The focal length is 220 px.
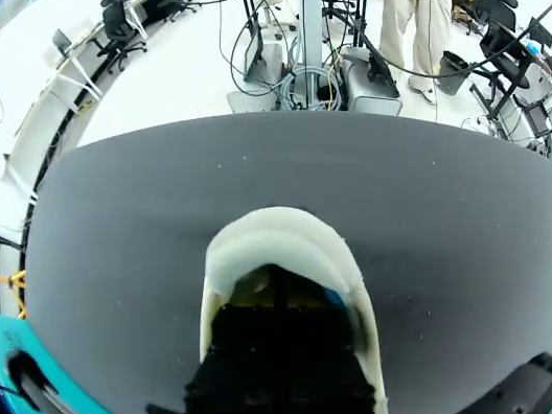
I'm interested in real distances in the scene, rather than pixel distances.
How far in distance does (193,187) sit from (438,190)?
0.241 metres

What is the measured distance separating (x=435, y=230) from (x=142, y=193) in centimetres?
30.1

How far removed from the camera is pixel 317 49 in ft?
2.490

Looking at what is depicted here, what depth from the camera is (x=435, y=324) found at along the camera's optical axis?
0.430ft

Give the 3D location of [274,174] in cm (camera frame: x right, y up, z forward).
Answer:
(-0.1, 3.0, 19.9)

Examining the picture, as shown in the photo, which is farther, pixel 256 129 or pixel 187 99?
pixel 187 99

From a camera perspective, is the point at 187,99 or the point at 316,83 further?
the point at 187,99

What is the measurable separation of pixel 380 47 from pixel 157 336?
1.515m

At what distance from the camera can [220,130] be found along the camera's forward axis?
22.9 centimetres

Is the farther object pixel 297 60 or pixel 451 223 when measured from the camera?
pixel 297 60

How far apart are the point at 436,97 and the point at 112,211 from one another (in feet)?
5.801

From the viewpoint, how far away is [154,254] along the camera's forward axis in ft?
0.618

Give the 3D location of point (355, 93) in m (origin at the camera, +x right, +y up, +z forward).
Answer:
(0.324, 0.461, 0.768)

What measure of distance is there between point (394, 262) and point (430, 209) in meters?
0.063

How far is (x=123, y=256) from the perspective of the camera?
0.631 ft

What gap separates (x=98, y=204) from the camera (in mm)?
224

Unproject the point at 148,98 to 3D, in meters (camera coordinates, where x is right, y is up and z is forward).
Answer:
(-1.090, 0.923, 1.491)

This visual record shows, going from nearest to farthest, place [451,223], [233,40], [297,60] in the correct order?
[451,223] → [297,60] → [233,40]

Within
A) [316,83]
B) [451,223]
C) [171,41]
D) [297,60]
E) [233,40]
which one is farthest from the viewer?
[171,41]

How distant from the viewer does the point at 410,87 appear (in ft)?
3.767

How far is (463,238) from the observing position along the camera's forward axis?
0.151 m

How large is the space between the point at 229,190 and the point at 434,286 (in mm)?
204

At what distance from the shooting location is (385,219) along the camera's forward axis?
0.171 metres
